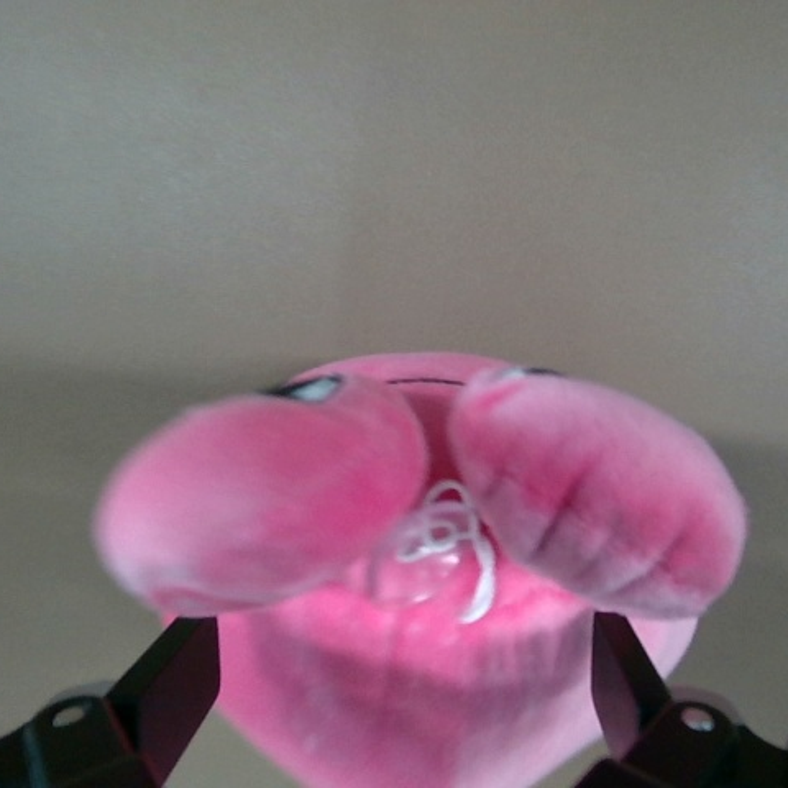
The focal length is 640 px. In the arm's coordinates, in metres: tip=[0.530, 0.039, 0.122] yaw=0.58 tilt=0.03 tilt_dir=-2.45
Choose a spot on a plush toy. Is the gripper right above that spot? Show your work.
Plush toy: pixel (404, 529)
Where the gripper would land: (421, 575)
Offset right in the image ≈ -0.005 m
Offset up in the image ≈ 0.015 m
Image right, in the arm's axes = (cos(yaw), sin(yaw)) = (cos(0.58), sin(0.58)) = (0.836, 0.548)
Image up, in the arm's axes = (-sin(yaw), cos(yaw)) = (-0.548, 0.836)
Move = offset right × image right + offset up × image up = -0.005 × (0.836, 0.548) + 0.015 × (-0.548, 0.836) = (-0.012, 0.010) m
New position = tip + move = (0.530, 0.039) + (-0.012, 0.010) = (0.518, 0.049) m
Distance to move = √((-0.012)² + 0.010²) = 0.016 m
Lined up (within 0.02 m)? 0.016 < 0.02, so yes
